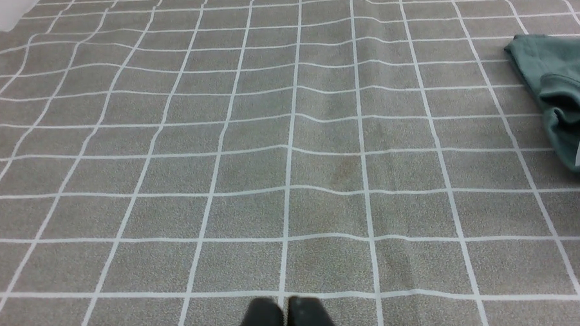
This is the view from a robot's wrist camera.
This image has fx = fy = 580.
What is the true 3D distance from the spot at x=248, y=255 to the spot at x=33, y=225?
13.1 centimeters

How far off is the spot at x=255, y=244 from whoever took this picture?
31.4 centimeters

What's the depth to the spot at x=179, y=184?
35.9 centimeters

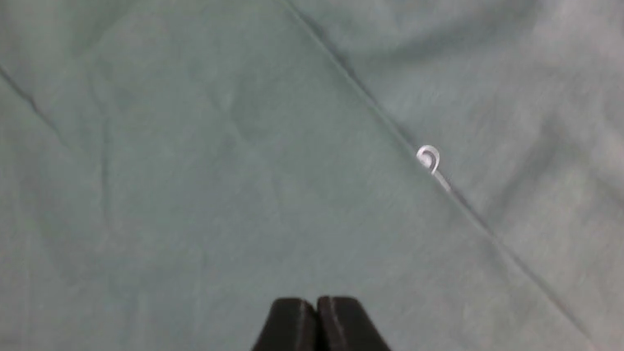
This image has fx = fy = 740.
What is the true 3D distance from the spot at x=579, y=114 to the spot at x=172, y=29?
16.1 centimeters

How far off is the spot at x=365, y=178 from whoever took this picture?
28.5 centimeters

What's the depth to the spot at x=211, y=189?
28.5 centimeters

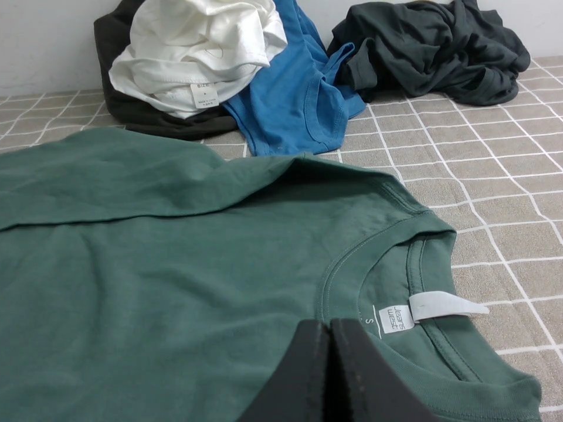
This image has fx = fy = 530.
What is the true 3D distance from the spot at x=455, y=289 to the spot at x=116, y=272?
24.4 centimeters

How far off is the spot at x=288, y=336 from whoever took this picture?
33.1 centimeters

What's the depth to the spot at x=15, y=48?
77.2 centimeters

